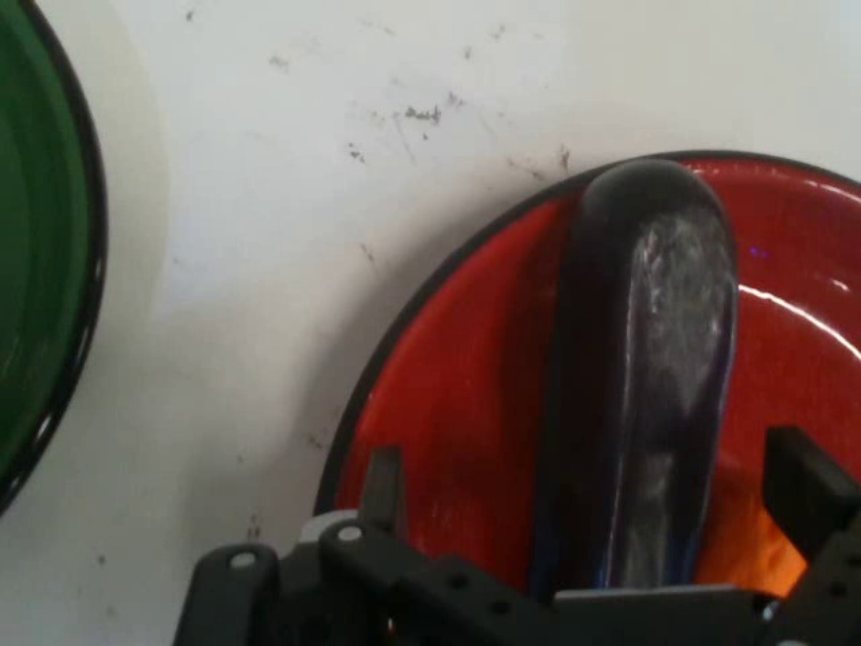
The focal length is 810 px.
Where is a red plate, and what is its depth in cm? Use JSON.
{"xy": [444, 390], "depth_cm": 23.2}
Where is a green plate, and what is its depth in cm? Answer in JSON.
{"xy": [35, 268], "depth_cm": 21.5}
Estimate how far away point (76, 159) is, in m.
0.212
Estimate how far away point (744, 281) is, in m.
0.270
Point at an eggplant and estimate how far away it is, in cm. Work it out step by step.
Pixel: (646, 362)
Edges: (549, 371), (727, 393)
Apparent span = sqrt((727 - 549)^2 + (393 - 371)^2) = 179 px
True span: about 4.5 cm
Distance = focal length * true span / apparent span = 810 * 4.5 / 179 = 20.4 cm
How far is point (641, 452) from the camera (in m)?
0.200
